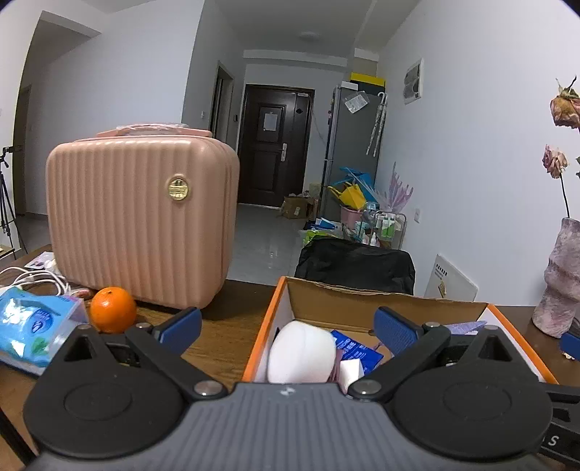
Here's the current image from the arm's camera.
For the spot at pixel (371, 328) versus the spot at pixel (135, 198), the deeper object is the spot at pixel (371, 328).
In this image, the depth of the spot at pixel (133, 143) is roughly 27.8 centimetres.
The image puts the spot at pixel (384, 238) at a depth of 180.0 centimetres.
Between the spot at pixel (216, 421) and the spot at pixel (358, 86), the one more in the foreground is the spot at pixel (216, 421).
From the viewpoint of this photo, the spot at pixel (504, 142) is 80.6 centimetres away.
